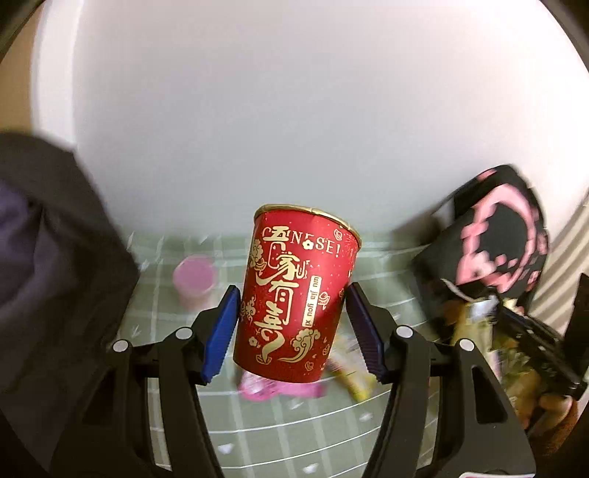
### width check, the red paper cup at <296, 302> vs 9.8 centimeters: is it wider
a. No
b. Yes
a. No

